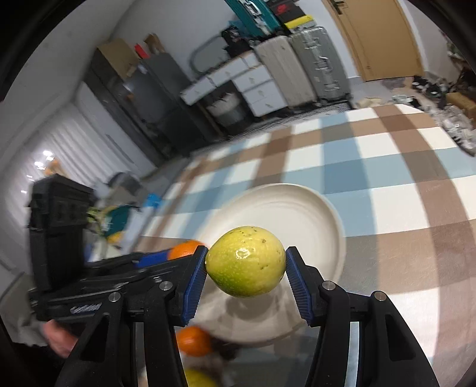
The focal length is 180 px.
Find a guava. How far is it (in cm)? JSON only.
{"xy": [245, 261], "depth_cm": 10.1}
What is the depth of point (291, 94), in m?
1.411
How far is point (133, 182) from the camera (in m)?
1.617
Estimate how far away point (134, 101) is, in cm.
185.1
